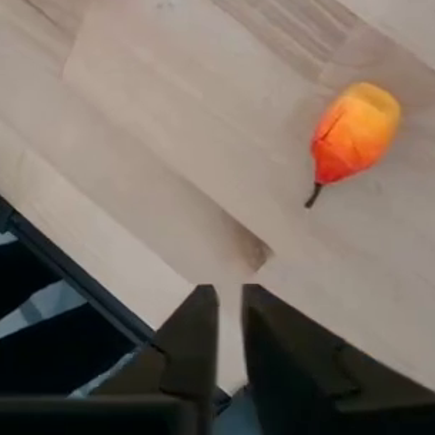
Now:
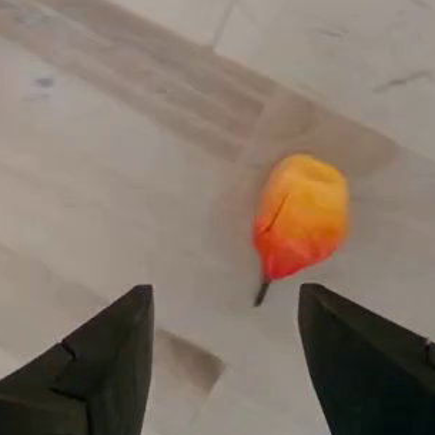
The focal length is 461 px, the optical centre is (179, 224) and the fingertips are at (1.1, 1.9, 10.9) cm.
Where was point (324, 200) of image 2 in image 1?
[375, 122]
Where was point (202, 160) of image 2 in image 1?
[286, 76]
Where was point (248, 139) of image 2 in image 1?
[328, 63]
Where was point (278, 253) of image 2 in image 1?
[329, 161]
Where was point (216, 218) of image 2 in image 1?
[287, 127]
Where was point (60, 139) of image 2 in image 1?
[177, 42]
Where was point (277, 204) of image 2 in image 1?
[333, 121]
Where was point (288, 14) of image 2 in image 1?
out of view
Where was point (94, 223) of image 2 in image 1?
[190, 116]
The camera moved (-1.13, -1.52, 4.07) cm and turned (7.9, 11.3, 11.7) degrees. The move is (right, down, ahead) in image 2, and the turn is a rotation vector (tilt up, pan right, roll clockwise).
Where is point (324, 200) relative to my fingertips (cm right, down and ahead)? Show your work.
In image 1: (375, 122)
Lens distortion: small
With the camera's turn undone = (375, 122) rotated by (-7.9, -11.3, -11.7) degrees = (256, 165)
Disparity in x = 256 - 324 = -68 px
Pixels from centre = 256 - 179 = 77 px
Depth = (focal length · move right - pixels from centre · move ahead) / disparity = (461 · (-1.13) - 77 · 4.07) / (-68) = (-520.93 - 313.39) / (-68) = -834.32 / (-68) = 12.3 cm
Right of the camera = (x - centre x) · depth / focal length = (324 - 179) · 12.3 / 461 = 3.9 cm
Down from the camera = (y - centre y) · depth / focal length = (200 - 224) · 12.3 / 461 = -0.6 cm
From the fingertips = (right, down, depth) - fingertips = (3.9, -0.6, 12.3) - (1.1, 1.9, 10.9) = (2.8, -2.5, 1.4) cm
Would closing now pinch that exact spot? no
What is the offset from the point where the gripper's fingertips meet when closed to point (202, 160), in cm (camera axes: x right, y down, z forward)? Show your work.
In image 1: (286, 76)
Lens distortion: small
With the camera's turn undone = (286, 76) rotated by (-7.9, -11.3, -11.7) degrees = (168, 137)
Disparity in x = 168 - 202 = -34 px
Pixels from centre = 168 - 179 = -11 px
Depth = (focal length · move right - pixels from centre · move ahead) / disparity = (461 · (-1.13) - (-11) · 4.07) / (-34) = (-520.93 - (-44.77)) / (-34) = -476.16 / (-34) = 14.0 cm
Right of the camera = (x - centre x) · depth / focal length = (202 - 179) · 14.0 / 461 = 0.7 cm
Down from the camera = (y - centre y) · depth / focal length = (160 - 224) · 14.0 / 461 = -1.9 cm
From the fingertips = (right, down, depth) - fingertips = (0.7, -1.9, 14.0) - (1.1, 1.9, 10.9) = (-0.4, -3.8, 3.1) cm
Would closing now pinch that exact spot? no
